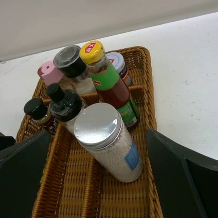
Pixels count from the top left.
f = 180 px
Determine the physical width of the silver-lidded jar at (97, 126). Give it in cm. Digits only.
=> 5.4
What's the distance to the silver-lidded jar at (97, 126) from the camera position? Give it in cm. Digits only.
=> 20.7
